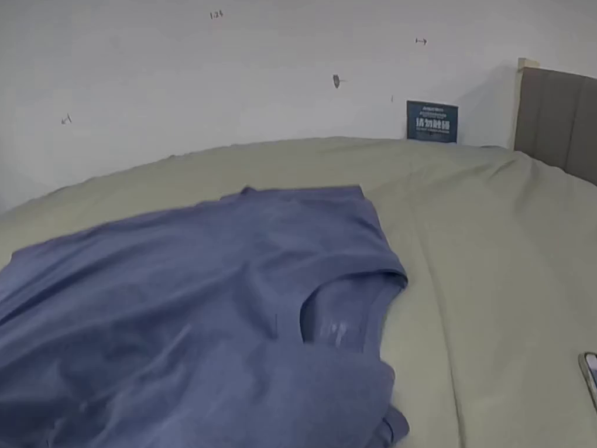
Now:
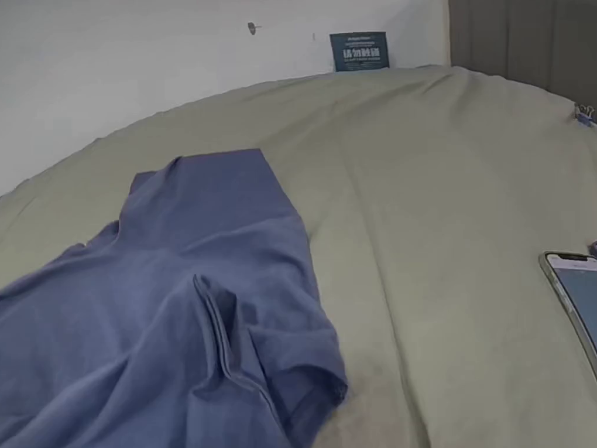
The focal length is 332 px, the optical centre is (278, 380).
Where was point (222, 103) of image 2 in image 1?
[300, 149]
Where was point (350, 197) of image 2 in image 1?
[424, 273]
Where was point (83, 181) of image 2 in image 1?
[158, 194]
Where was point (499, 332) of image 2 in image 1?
[541, 419]
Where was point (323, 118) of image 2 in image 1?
[400, 188]
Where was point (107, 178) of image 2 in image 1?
[184, 197]
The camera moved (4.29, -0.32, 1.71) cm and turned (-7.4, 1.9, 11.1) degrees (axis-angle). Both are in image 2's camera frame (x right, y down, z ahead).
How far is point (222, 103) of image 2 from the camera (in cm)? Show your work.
Match in image 1: (300, 149)
Lens distortion: too large to triangulate
Depth ≈ 57.9 cm
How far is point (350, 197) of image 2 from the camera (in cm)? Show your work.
Match in image 1: (424, 273)
Lens distortion: too large to triangulate
Depth ≈ 26.4 cm
